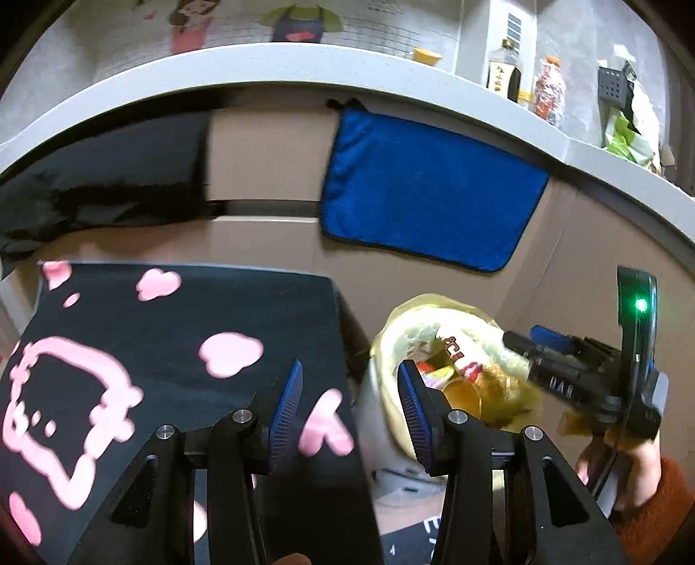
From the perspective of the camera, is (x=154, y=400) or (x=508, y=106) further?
(x=508, y=106)

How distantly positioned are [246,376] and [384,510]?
1.196ft

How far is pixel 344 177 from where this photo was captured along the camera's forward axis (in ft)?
1.058

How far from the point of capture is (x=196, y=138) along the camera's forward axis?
24.3 cm

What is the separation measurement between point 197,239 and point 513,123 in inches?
19.67

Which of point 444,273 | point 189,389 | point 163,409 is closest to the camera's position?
point 163,409

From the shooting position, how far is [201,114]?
23.8cm

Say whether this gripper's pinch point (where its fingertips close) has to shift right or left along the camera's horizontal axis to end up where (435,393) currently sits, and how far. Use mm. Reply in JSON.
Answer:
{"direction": "right", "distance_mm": 33}

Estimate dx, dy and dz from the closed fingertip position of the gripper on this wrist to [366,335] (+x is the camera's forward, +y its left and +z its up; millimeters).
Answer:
(371, -34, -44)

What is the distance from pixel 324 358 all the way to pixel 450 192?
0.290 m

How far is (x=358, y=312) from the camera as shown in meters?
0.469

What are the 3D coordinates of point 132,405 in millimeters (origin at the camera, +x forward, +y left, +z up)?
(198, 232, -120)

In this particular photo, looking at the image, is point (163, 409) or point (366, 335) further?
point (366, 335)

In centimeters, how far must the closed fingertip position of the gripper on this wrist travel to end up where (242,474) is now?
8.3

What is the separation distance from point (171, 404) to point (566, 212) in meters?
0.640

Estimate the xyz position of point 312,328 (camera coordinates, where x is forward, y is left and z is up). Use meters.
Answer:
(0.329, 0.044, -0.044)

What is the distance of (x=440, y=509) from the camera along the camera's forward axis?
369 mm

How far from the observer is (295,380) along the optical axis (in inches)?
4.12

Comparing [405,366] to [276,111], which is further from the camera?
[276,111]

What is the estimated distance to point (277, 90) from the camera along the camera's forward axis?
249 millimetres

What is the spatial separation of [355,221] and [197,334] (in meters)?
0.258

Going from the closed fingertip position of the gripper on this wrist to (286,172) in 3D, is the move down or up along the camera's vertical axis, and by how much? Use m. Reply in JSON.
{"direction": "up", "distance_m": 0.192}

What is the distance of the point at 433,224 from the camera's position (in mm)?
382

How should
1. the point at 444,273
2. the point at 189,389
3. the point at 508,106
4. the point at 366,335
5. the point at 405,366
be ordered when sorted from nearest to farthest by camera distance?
the point at 405,366
the point at 189,389
the point at 508,106
the point at 444,273
the point at 366,335

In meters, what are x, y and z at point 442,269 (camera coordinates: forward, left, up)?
(0.442, -0.163, 0.042)

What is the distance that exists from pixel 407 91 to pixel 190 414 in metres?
0.430

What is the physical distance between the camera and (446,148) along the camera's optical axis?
0.314 meters
